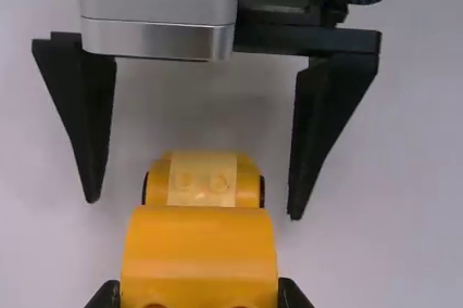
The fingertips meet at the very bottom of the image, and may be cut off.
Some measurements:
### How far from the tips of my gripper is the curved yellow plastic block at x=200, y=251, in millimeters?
15 millimeters

